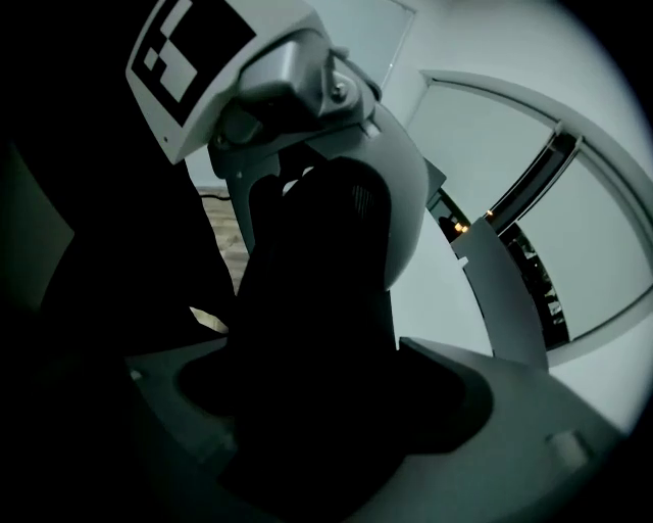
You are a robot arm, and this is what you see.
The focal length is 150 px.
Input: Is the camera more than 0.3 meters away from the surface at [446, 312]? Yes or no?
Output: yes
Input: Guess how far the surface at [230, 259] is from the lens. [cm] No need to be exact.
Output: 113 centimeters
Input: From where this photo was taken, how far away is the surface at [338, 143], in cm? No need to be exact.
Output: 6 centimeters
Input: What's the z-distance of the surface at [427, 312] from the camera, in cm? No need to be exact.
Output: 48 centimeters
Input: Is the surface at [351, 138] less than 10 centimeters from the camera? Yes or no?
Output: yes
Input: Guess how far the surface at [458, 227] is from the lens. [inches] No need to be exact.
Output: 33 inches
